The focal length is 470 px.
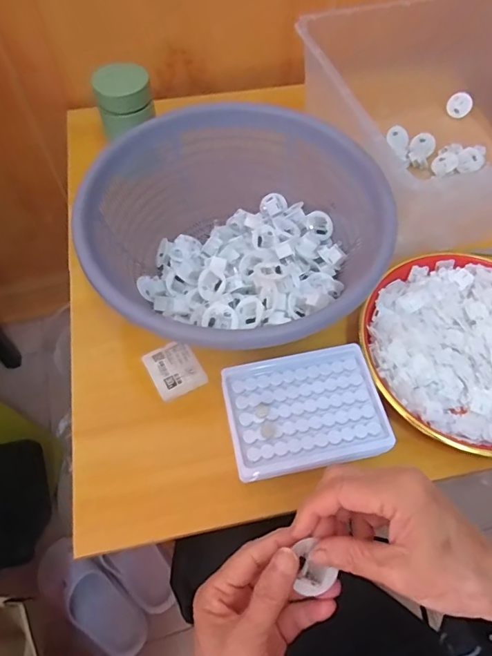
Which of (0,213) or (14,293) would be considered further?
(14,293)

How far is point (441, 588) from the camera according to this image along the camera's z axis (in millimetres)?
248

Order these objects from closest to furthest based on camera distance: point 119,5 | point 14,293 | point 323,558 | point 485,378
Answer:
1. point 323,558
2. point 485,378
3. point 119,5
4. point 14,293

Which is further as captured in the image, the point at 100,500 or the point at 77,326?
the point at 77,326

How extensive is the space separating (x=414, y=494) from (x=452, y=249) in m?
0.369

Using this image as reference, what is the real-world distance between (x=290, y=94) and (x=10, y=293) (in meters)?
0.757

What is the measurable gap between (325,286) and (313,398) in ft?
0.367

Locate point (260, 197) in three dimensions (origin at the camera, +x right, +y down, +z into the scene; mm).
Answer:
(17, -156, 557)

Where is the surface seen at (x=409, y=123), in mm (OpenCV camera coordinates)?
(246, -309, 702)

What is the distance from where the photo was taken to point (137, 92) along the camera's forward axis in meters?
0.527

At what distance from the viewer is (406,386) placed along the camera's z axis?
17.09 inches

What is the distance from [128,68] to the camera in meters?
0.523

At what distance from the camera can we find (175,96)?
2.304 ft

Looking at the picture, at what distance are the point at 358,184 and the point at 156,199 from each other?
21.9 cm

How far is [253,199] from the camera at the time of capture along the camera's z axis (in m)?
0.557

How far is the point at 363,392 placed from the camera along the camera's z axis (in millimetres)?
410

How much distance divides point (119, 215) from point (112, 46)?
298 millimetres

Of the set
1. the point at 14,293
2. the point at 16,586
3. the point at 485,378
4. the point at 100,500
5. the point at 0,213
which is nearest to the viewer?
the point at 100,500

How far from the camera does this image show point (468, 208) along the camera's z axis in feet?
1.773

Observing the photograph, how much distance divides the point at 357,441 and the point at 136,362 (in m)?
0.230

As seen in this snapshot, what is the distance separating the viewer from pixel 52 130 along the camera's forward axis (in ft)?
2.345

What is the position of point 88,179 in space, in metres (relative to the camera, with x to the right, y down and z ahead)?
(-0.144, -0.136, 0.427)
